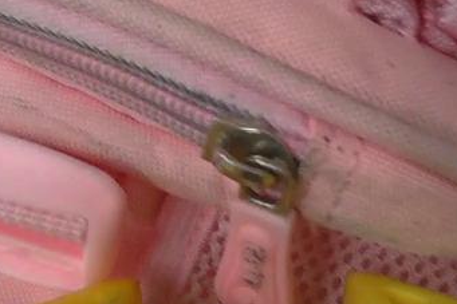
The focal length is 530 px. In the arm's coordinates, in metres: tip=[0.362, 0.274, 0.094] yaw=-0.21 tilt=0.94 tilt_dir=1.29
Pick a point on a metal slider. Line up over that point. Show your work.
Metal slider: pixel (255, 162)
Going straight down, the gripper lands at: (239, 302)
Offset right in the image ≈ 0.000 m
Offset up in the image ≈ 0.017 m
Image right, in the arm's axes = (cos(yaw), sin(yaw)) = (cos(-0.21), sin(-0.21)) = (0.978, -0.208)
Image up, in the arm's axes = (-sin(yaw), cos(yaw)) = (0.208, 0.978)
Move = offset right × image right + offset up × image up = 0.000 × (0.978, -0.208) + 0.017 × (0.208, 0.978) = (0.004, 0.017) m
Target = tip + move = (0.362, 0.274) + (0.004, 0.017) = (0.366, 0.291) m
Length of the move = √(0.004² + 0.017²) = 0.017 m
Lined up to begin with (within 0.02 m)? 0.017 < 0.02, so yes
